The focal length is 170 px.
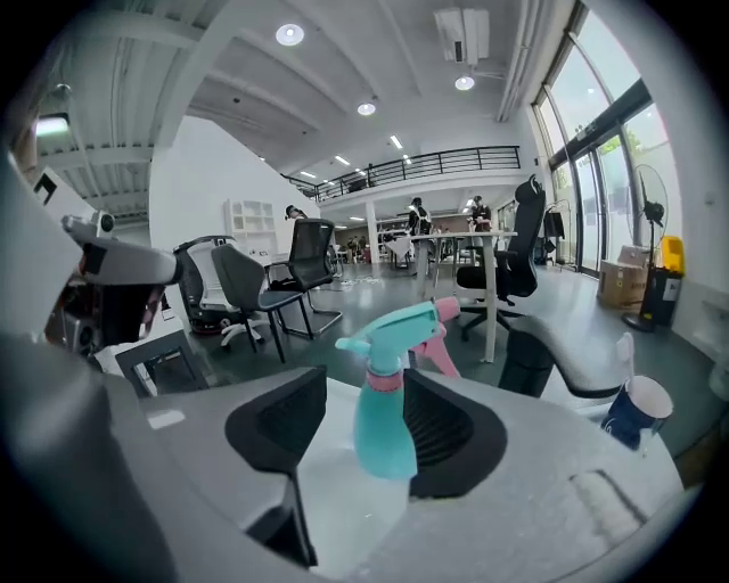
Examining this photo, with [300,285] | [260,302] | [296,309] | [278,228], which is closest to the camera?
[260,302]

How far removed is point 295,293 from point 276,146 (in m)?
7.65

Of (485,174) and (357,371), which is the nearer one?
(357,371)

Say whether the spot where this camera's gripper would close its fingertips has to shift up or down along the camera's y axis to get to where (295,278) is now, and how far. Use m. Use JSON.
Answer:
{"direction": "up", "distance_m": 0.142}

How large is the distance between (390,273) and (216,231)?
3.52 meters

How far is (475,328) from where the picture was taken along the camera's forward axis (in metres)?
1.22

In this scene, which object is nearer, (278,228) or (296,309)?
(296,309)

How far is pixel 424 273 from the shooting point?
926 mm

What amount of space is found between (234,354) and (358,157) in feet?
25.93

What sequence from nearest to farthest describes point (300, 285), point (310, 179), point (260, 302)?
point (260, 302) < point (300, 285) < point (310, 179)

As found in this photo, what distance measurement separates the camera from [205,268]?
3.555 ft

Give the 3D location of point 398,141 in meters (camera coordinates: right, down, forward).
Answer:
(1.276, -5.749, 5.409)

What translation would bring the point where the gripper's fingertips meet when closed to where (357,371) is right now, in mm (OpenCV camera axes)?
(-41, 432, 848)

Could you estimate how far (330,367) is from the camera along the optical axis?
1.00 meters

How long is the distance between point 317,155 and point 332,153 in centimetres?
61.9

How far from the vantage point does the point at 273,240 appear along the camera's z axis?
3.40m

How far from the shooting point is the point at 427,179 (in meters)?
4.46

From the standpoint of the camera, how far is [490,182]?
379.6 cm

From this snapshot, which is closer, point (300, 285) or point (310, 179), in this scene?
point (300, 285)

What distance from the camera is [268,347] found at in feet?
4.04

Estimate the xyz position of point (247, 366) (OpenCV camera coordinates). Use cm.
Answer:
(-82.0, 53.5, 100.7)

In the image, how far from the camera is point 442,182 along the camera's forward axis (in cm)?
437.6

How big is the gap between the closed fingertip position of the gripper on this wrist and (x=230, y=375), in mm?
1299

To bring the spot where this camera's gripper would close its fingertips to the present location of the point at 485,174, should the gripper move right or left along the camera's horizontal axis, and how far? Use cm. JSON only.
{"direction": "right", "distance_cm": 342.7}

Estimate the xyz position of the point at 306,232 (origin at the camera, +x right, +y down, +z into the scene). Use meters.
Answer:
(-0.451, -0.440, 1.257)

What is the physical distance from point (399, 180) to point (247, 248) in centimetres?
478.6

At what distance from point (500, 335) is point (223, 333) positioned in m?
2.38
